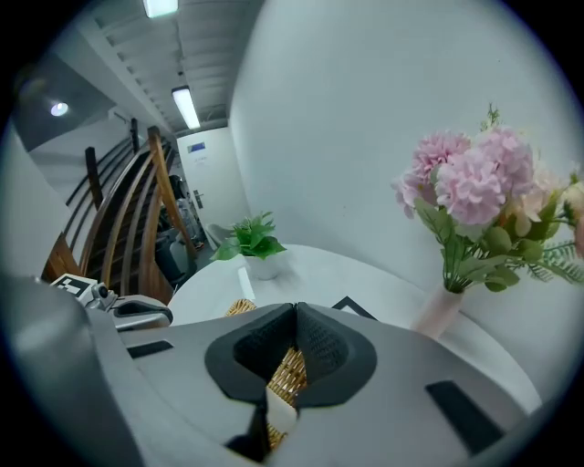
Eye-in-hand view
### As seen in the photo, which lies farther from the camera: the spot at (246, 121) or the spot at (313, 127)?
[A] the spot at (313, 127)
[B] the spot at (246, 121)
B

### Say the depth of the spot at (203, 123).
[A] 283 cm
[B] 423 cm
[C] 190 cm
C

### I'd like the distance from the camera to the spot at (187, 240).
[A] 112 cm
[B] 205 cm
B

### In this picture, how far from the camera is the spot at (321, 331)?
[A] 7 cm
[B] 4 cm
A

